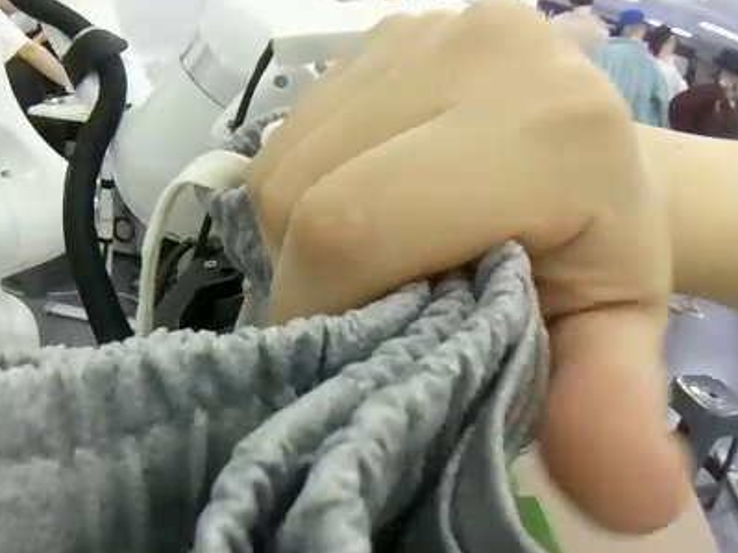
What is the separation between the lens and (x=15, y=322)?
61.7 cm

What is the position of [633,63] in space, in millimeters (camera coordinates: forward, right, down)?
(3504, 1513, -1218)

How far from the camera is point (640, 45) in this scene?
3.483 meters

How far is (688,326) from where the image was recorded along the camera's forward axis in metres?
3.756

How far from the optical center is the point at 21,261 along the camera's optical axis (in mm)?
611

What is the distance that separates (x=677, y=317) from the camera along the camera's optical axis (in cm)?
386.8

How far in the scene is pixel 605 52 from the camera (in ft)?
11.607

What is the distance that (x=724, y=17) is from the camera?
5360 mm

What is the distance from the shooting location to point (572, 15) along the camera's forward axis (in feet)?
12.628

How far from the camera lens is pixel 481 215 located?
0.120 m
